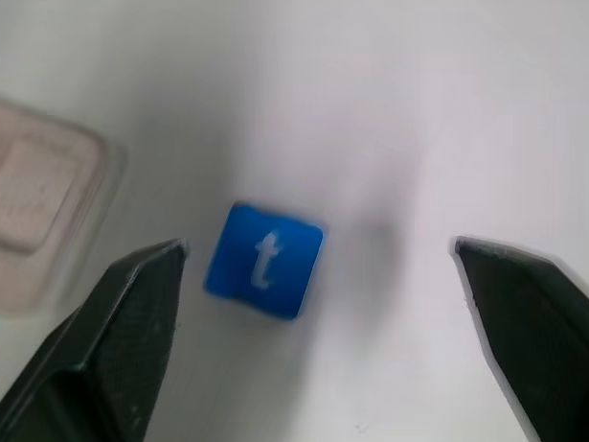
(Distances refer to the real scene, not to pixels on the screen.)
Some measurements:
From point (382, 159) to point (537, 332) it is 9.7 centimeters.
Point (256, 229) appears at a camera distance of 13.4 centimeters.
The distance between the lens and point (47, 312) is 13.1 centimeters.
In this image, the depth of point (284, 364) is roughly 13.4 centimeters.
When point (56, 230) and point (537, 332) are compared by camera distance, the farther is point (56, 230).
